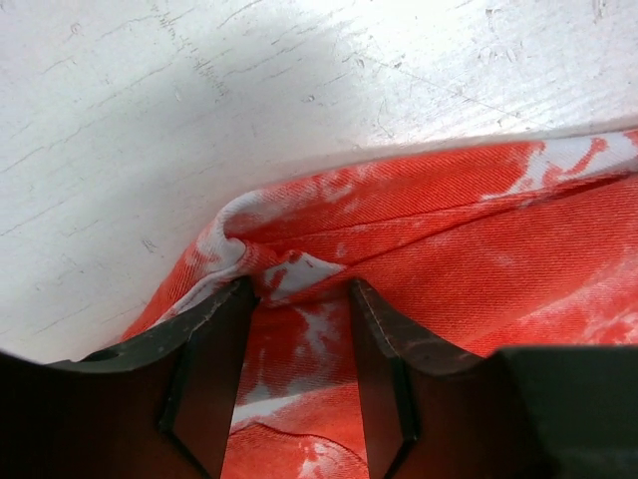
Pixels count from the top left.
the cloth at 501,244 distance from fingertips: 7.5 cm
